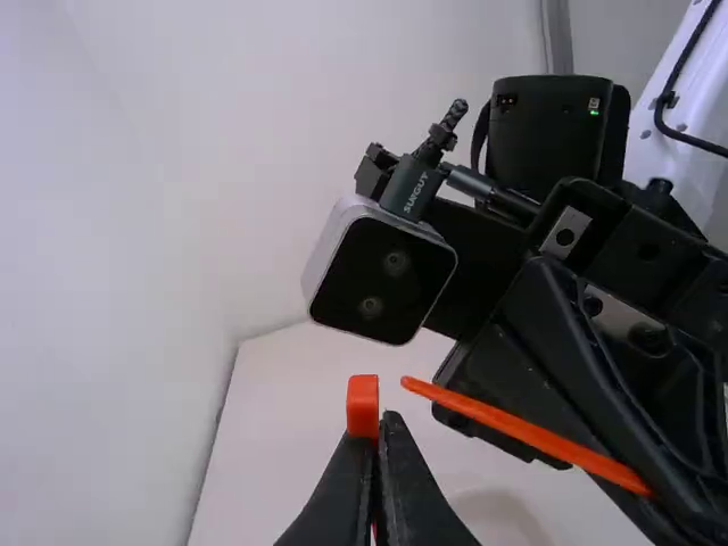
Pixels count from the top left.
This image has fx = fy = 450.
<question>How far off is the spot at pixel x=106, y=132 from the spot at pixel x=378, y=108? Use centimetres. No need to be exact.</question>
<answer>48 centimetres</answer>
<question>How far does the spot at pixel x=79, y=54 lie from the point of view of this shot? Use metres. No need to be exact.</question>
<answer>0.74 metres</answer>
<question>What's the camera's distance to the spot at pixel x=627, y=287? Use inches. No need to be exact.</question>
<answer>6 inches</answer>
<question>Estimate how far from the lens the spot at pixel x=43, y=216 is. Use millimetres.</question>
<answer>533 millimetres</answer>
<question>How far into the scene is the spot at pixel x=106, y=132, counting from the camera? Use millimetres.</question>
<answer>741 millimetres</answer>
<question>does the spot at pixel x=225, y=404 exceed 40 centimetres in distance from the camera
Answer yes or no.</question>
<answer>Yes</answer>
